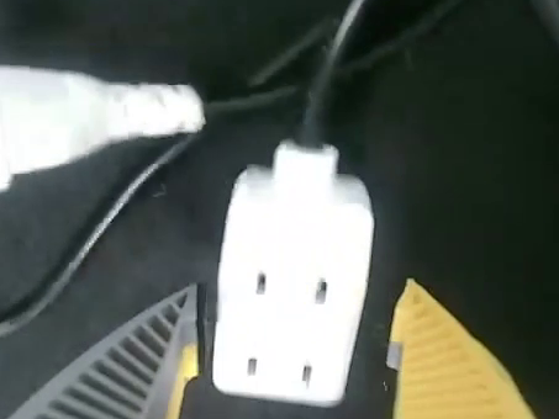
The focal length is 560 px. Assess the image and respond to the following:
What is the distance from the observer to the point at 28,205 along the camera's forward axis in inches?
4.85

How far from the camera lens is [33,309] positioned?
0.446ft

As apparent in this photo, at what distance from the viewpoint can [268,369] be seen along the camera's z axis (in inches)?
4.41

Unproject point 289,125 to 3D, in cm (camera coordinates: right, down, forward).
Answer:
(0.2, -1.8, 11.9)

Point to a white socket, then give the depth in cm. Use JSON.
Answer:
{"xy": [302, 242], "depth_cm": 10.2}

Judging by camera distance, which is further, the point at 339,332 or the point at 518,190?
the point at 518,190

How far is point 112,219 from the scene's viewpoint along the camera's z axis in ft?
0.412

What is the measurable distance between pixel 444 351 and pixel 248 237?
0.042 metres

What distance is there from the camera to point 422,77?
0.382ft

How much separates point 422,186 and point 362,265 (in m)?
0.033

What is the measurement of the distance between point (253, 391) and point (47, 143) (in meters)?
0.065

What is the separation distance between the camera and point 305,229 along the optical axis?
0.334 ft

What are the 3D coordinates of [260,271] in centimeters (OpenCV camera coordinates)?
(-0.3, 1.2, 10.5)

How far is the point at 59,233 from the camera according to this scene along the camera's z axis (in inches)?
5.01

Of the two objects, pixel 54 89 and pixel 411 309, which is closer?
pixel 54 89

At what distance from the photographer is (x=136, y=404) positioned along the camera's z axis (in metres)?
0.092

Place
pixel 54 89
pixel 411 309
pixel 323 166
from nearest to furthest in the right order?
1. pixel 54 89
2. pixel 323 166
3. pixel 411 309

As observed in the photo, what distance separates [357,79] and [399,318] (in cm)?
5.1
